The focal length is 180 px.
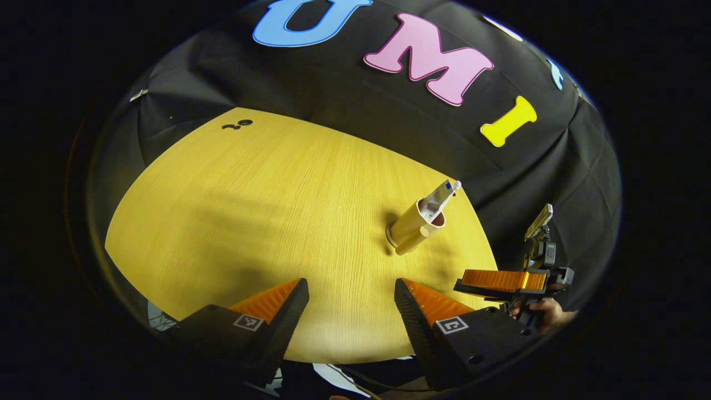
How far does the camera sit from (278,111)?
553 millimetres

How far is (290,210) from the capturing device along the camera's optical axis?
0.350m

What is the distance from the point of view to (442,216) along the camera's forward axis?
340 mm

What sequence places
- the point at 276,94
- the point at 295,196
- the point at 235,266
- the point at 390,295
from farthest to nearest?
the point at 276,94, the point at 295,196, the point at 390,295, the point at 235,266

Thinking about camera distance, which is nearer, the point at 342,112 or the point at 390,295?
the point at 390,295

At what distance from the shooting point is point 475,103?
15.93 inches

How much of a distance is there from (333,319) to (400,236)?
9.13 inches

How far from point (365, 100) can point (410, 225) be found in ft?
1.526

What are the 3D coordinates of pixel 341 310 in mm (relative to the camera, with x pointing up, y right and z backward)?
(-205, -21, -254)

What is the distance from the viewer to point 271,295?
10.3cm

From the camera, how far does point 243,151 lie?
0.398 m

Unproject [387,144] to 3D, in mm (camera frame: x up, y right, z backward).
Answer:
(265, 132, -646)

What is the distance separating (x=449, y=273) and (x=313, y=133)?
26.24 inches

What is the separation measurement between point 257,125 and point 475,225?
3.110 feet

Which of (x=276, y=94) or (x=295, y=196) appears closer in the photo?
(x=295, y=196)

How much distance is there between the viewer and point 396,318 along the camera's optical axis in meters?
0.272

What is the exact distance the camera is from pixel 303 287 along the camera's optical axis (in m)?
0.128

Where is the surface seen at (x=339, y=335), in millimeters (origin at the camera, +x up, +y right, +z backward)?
(-247, -24, -219)

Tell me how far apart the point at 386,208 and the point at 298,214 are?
230 mm

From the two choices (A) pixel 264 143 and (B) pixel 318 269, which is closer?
(B) pixel 318 269

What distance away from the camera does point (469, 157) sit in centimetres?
61.7

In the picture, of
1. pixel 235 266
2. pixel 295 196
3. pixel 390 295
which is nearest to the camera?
pixel 235 266

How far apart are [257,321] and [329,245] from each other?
0.270 m
